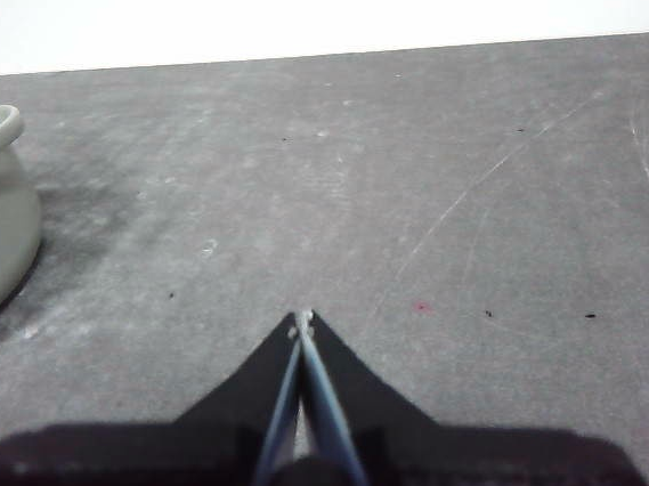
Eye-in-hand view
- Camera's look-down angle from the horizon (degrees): 36 degrees
